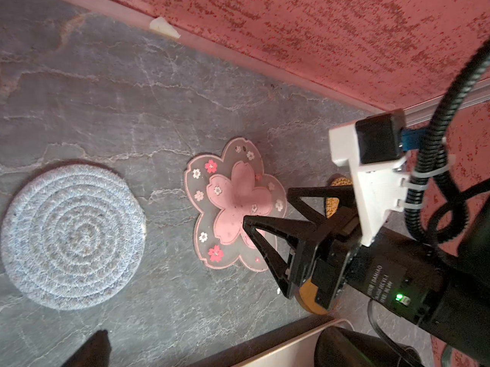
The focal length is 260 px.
L/R offset from the jaws to the pink flower coaster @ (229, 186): right: 1.7 cm
side offset from the jaws to the grey woven round: left: 11.3 cm
end effector to the grey woven round axial: 11.2 cm
